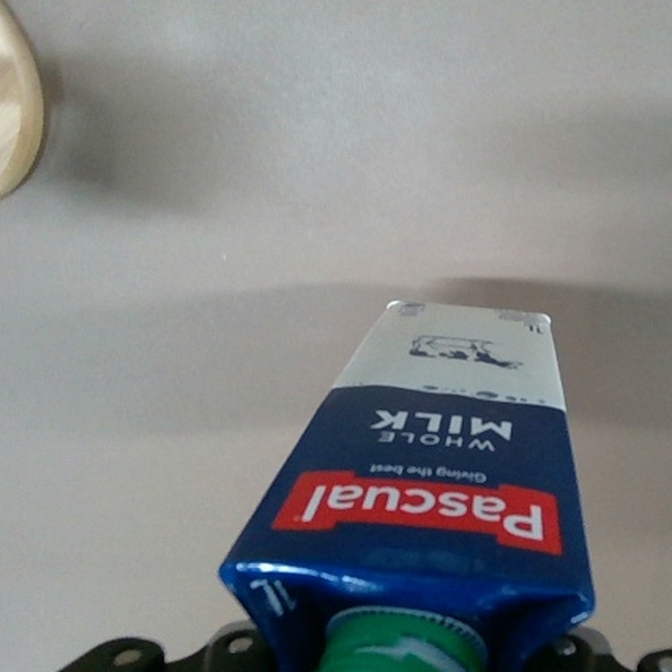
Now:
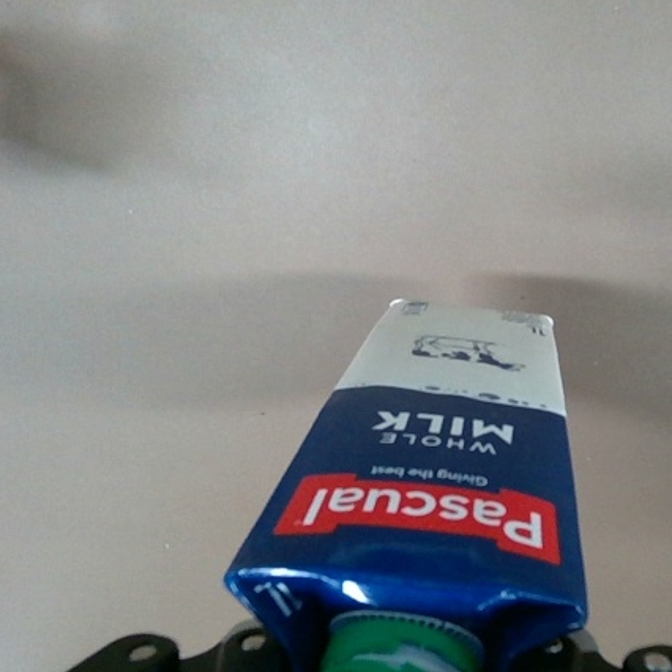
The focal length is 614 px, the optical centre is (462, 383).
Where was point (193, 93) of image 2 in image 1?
[297, 116]
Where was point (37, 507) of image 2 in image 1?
[113, 580]
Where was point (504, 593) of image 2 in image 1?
moved
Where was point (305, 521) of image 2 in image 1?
moved
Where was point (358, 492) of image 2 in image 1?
moved
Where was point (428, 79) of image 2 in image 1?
[577, 89]
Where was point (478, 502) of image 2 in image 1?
moved
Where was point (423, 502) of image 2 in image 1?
moved
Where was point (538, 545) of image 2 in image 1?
moved
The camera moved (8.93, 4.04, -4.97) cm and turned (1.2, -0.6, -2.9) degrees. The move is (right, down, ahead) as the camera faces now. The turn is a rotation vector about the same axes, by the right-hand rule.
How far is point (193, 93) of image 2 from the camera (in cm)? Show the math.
Same point in image 1: (297, 116)
Lens distortion: small
Without the rotation = (297, 116) rotated by (-1.2, 0.6, 2.9) degrees = (319, 124)
Shift in x = 319 − 193 = 126 px
Pixels from centre = 319 − 462 = -143 px
Depth = (focal length × move right − pixels from centre × move ahead) ÷ shift = (614 × 8.93 − (-143) × (-4.97)) ÷ 126 = (5483.02 − 710.71) ÷ 126 = 4772.31 ÷ 126 = 37.9 cm
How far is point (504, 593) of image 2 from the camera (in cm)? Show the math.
Same point in image 1: it moved, so can't triangulate
Estimated depth ≈ 11.0 cm
